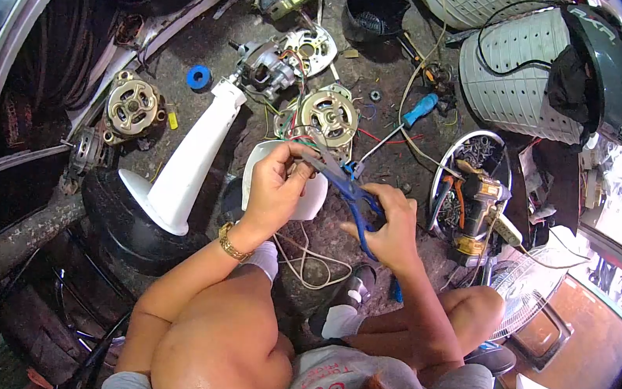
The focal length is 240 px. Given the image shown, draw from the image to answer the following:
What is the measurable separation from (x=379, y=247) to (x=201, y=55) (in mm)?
528

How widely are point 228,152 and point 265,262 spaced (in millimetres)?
251

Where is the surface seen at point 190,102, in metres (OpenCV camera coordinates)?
(-0.270, -0.205, 0.467)

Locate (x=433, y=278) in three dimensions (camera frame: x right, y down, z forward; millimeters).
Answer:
(399, 274, 680)

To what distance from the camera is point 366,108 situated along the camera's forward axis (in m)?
0.50

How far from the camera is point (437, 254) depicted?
64.7cm

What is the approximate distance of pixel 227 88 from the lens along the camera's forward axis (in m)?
0.39

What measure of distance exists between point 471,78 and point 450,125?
14.4cm

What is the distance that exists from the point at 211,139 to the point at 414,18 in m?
0.56

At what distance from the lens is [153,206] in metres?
0.35

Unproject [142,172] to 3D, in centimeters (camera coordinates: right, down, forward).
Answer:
(-41.7, -5.1, 49.4)

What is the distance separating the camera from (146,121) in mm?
381

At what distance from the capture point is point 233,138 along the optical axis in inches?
19.87

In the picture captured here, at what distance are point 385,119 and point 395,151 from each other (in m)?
0.08

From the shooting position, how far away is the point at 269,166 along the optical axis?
0.896 ft

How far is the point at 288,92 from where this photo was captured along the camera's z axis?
0.49 meters

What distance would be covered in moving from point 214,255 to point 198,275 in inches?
1.42

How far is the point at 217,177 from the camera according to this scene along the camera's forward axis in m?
0.53
